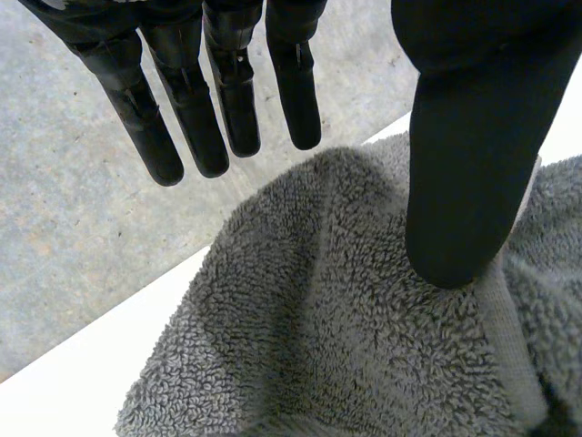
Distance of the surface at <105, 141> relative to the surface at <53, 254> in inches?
7.8in
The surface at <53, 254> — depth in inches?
22.2in
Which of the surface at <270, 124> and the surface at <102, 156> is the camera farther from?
The surface at <270, 124>
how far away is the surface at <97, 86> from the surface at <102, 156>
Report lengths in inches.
4.2in
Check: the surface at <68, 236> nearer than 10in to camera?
No
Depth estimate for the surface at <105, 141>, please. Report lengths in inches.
22.4in
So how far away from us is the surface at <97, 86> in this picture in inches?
21.8in
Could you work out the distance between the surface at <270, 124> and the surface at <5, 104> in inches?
15.9in
